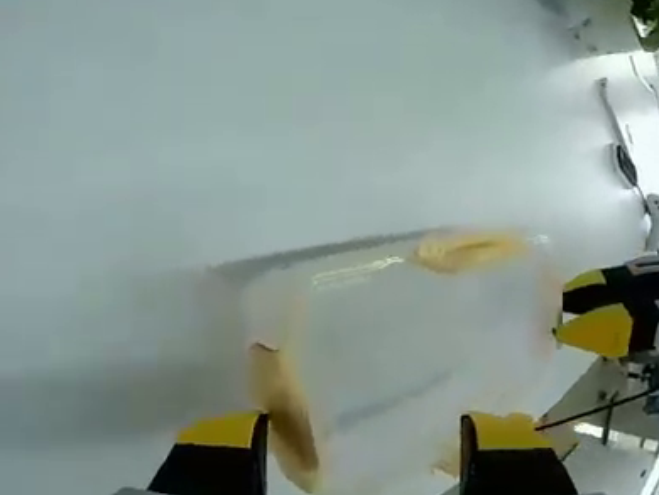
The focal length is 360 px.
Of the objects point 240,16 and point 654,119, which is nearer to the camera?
point 240,16

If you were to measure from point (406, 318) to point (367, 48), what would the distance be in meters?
0.18

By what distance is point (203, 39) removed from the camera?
0.540ft

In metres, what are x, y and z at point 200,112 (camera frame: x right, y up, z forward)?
(-0.068, 0.069, 0.166)

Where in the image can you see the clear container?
(399, 348)

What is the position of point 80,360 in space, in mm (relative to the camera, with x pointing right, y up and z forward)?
(-124, -54, 138)

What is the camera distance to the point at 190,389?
163 millimetres

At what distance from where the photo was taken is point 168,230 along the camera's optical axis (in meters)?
0.16

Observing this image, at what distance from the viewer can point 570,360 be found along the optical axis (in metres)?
0.34

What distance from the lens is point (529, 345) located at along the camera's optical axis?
29.3 cm

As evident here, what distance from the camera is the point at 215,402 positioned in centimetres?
16.8

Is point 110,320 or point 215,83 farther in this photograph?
point 215,83

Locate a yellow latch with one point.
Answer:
[281,407]

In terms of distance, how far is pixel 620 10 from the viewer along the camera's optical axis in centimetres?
28.5

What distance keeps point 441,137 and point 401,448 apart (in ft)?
0.74

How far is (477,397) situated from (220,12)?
33.1 cm

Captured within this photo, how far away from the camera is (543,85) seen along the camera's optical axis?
316mm

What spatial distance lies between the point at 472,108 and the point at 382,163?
4.26 inches

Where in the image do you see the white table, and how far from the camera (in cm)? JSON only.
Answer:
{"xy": [171, 87], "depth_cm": 15.9}

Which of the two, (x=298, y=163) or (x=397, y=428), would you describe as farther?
(x=397, y=428)
